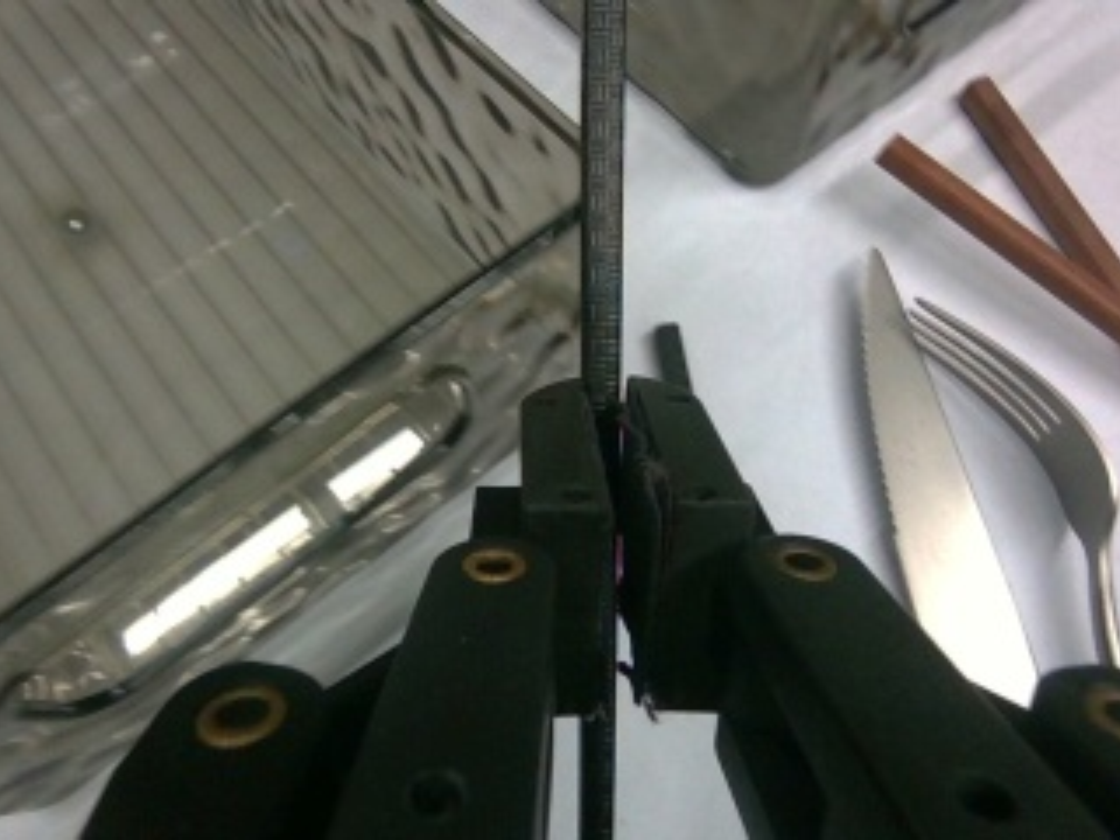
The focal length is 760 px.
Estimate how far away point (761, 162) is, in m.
0.198
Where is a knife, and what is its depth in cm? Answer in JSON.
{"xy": [967, 617], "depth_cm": 15.9}
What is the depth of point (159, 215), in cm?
20.8
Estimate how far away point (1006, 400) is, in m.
0.176
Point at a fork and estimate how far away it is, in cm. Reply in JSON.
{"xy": [1013, 390], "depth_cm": 17.2}
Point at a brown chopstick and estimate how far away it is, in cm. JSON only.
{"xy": [1002, 131], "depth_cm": 20.5}
